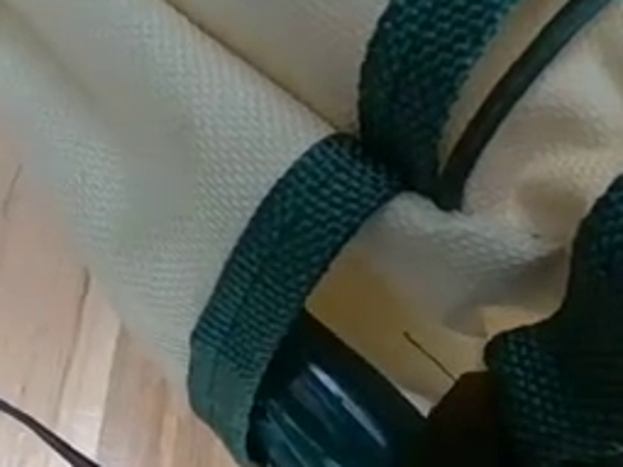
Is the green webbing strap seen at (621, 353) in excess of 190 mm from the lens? nope
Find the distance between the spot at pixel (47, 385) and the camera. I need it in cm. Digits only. 23.0
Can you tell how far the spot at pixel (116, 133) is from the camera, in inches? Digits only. 4.9
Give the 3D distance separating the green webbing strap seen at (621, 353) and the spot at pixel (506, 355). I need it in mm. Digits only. 15
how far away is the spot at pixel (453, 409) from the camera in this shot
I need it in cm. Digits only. 8.9
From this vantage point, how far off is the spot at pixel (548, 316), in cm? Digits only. 9.1
